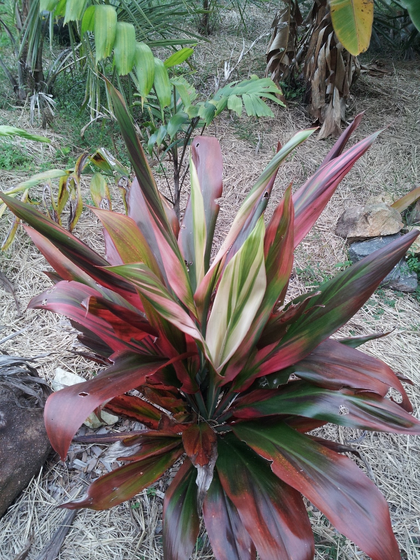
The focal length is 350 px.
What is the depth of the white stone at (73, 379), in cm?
119.5
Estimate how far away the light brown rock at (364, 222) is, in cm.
185.2
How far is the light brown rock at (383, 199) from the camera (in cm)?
202.1
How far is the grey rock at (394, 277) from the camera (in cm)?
172.1
